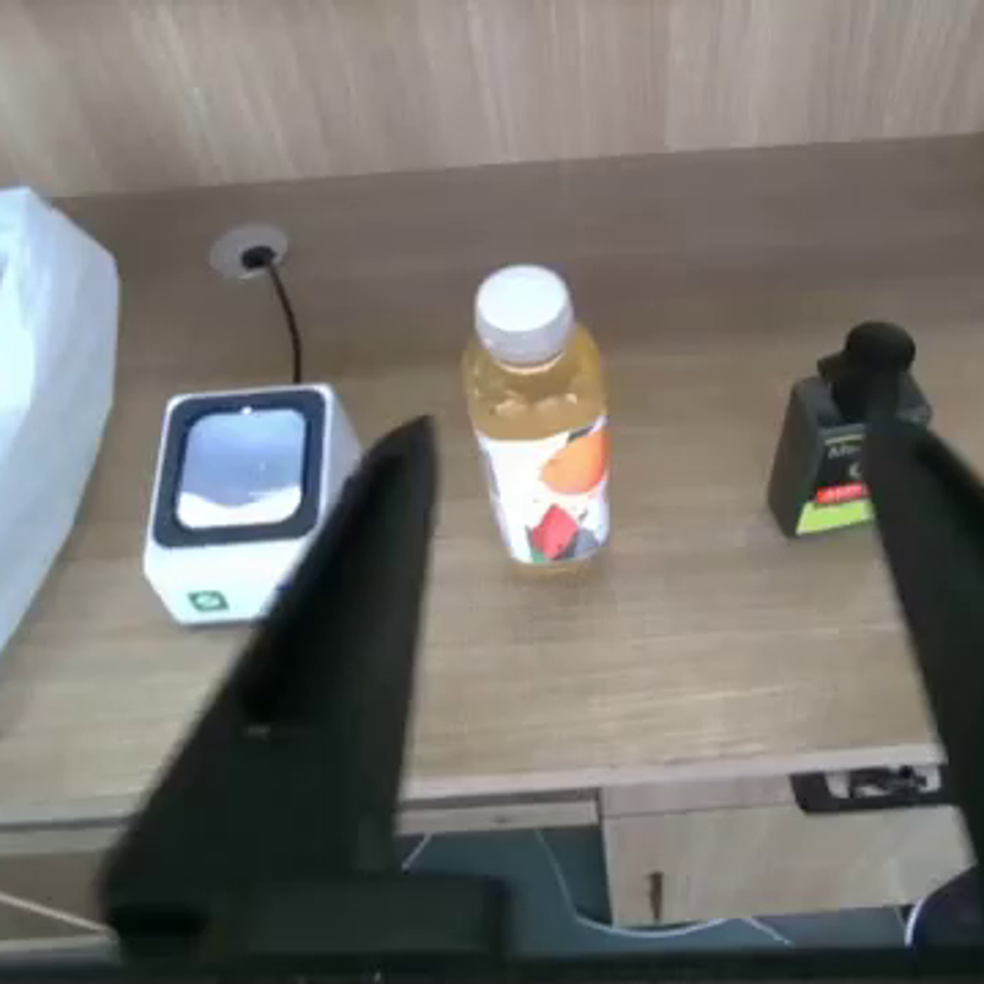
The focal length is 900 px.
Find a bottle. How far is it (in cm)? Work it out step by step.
Location: (531, 364)
Edges: (473, 424), (604, 410)
Size in pixels = √((604 − 473)² + (424 − 410)²) = 132 px
Physical size ≈ 5.8 cm
Depth = focal length × physical size / size in pixels = 900 × 5.8 / 132 = 39.5 cm
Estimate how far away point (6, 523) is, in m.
0.475
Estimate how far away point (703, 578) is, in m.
0.504
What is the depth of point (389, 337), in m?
0.595
